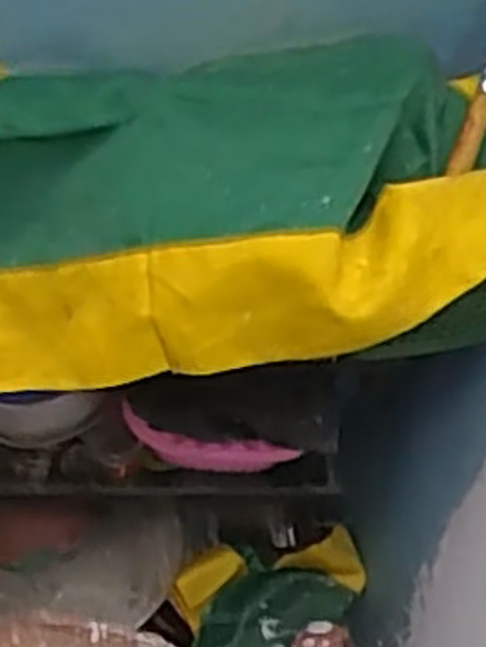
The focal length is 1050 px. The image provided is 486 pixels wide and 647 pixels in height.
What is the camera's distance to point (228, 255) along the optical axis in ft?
2.677

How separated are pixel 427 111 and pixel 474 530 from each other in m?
0.477

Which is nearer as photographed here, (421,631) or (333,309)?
(333,309)

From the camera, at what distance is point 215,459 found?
1133mm

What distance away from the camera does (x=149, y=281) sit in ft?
2.748

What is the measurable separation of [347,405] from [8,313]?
0.393 m

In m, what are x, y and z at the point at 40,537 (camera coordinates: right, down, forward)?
(-0.266, 0.281, 1.353)

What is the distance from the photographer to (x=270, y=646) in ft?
4.612

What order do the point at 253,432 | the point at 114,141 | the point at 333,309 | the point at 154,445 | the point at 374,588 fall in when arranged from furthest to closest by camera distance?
the point at 374,588, the point at 154,445, the point at 253,432, the point at 114,141, the point at 333,309

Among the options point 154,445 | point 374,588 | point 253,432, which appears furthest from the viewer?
point 374,588

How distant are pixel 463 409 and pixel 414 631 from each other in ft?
1.047

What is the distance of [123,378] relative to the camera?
2.833 feet

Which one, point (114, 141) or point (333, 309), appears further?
point (114, 141)

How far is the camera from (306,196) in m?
0.831

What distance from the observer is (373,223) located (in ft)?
2.785

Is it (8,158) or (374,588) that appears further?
(374,588)

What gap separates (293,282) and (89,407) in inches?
15.60

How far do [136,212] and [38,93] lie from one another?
0.437 feet

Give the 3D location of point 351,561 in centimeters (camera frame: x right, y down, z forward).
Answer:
(14.8, 32.0, 142.0)

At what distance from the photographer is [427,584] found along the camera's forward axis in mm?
1217

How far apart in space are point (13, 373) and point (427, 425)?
0.439 metres

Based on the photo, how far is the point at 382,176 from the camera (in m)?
0.856

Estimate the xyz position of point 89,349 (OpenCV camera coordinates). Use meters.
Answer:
(-0.129, 0.022, 0.887)
